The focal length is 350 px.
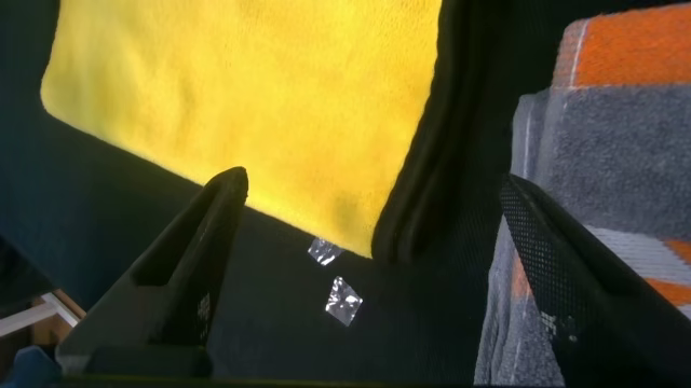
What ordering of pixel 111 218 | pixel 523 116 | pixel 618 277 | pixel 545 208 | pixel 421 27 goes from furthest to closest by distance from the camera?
1. pixel 111 218
2. pixel 421 27
3. pixel 523 116
4. pixel 545 208
5. pixel 618 277

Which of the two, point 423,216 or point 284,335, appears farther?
point 284,335

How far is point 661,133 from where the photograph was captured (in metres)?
0.10

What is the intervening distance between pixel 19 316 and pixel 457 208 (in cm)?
247.9

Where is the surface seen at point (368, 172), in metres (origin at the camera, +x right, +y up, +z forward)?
(0.014, 0.013, 0.186)

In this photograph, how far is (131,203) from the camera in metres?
0.29

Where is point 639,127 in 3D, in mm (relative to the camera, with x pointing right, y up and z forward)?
(90, 21, 105)

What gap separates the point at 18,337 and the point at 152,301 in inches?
111.56

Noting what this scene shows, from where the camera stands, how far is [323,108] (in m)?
0.19

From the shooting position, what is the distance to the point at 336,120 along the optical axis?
0.19 m

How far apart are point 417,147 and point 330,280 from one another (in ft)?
0.32

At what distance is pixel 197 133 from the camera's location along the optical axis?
0.23 m

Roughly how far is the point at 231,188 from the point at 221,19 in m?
0.15

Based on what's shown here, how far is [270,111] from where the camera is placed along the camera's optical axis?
0.677 ft

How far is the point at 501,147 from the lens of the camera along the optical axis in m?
0.16

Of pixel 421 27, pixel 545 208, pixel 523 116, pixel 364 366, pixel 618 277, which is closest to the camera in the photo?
pixel 618 277

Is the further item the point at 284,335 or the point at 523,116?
the point at 284,335

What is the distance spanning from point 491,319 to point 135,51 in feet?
0.91

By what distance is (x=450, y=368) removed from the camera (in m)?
0.19

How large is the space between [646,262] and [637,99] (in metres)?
0.05

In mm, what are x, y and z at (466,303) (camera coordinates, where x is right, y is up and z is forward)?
(64, -54, 180)

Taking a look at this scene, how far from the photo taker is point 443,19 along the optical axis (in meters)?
0.15
